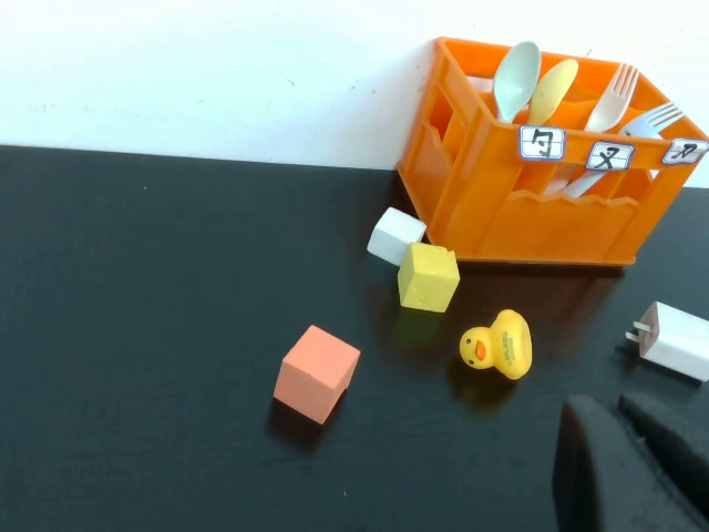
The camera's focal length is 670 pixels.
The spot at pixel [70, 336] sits 427 mm from the camera.
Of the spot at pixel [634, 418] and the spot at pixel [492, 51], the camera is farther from the spot at pixel [492, 51].
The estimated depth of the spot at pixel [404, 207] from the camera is 637 mm.
